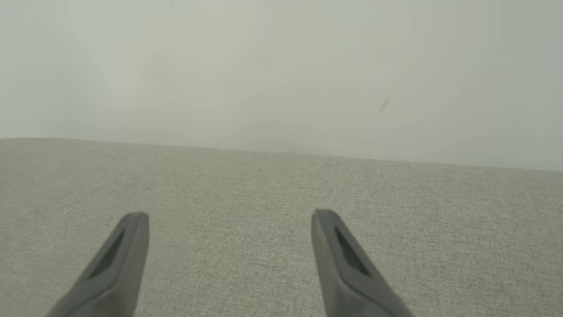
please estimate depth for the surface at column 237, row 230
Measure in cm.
27.3

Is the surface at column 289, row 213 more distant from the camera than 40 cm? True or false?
False

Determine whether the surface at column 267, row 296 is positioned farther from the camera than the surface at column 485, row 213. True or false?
False

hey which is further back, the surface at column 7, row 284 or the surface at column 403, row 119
surface at column 403, row 119

